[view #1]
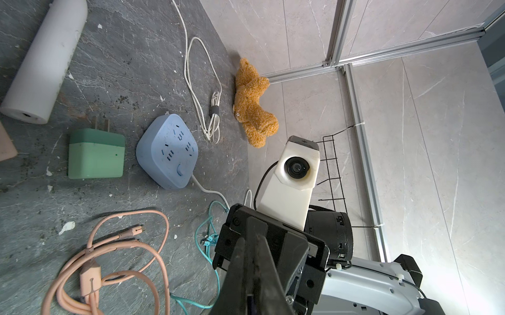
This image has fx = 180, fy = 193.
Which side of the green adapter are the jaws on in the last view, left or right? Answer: right
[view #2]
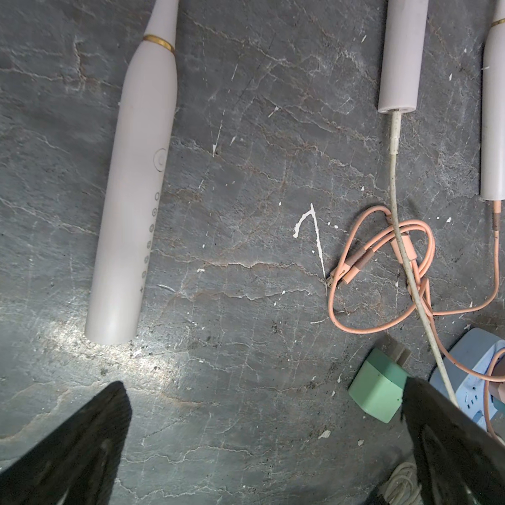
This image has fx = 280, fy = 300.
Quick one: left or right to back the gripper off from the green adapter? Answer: left
